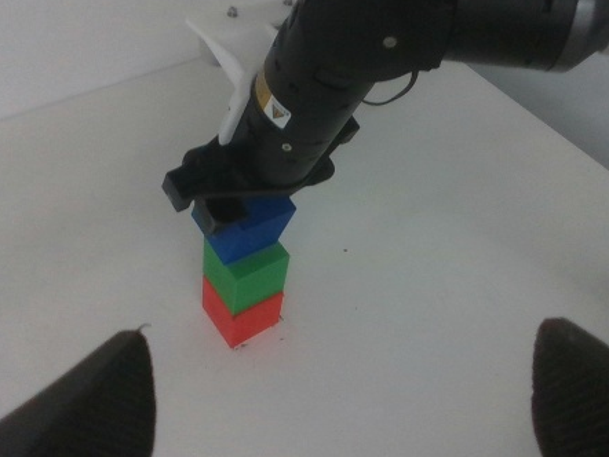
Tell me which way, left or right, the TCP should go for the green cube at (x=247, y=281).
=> left
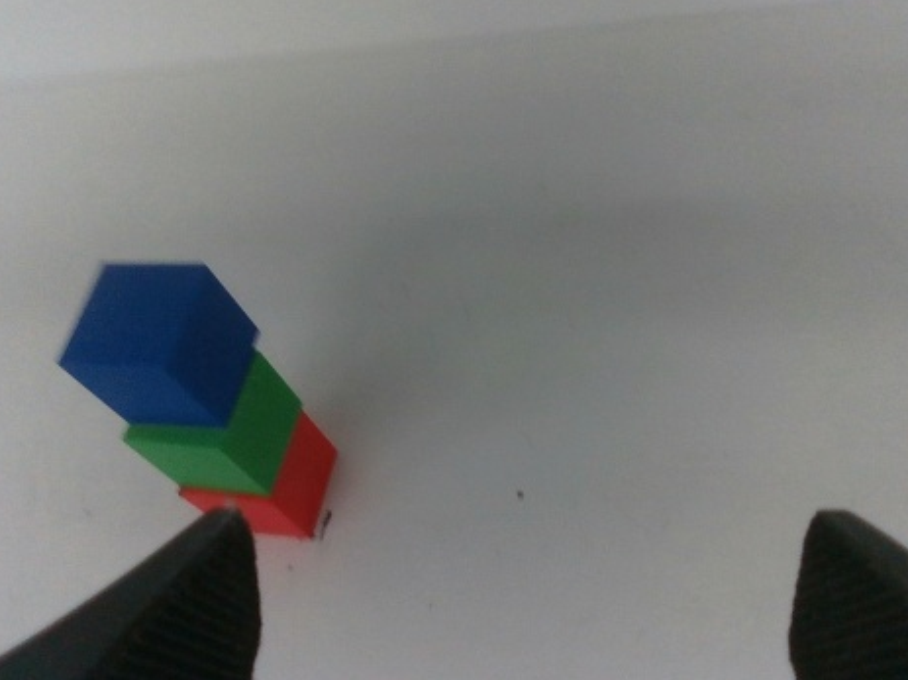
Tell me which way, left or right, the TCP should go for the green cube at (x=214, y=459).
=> left
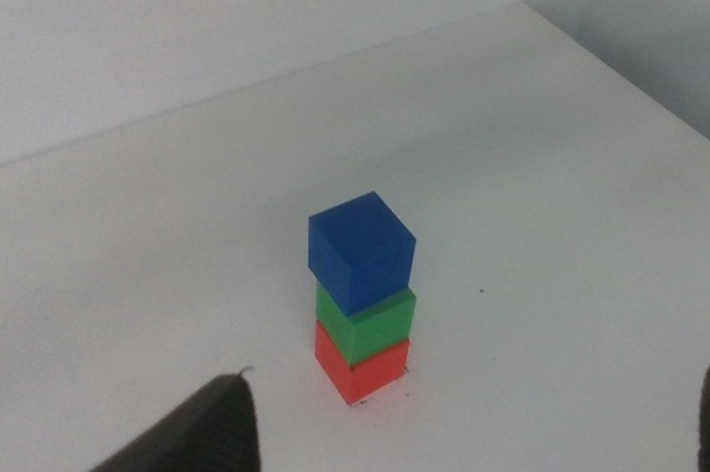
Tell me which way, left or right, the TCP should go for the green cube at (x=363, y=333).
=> left
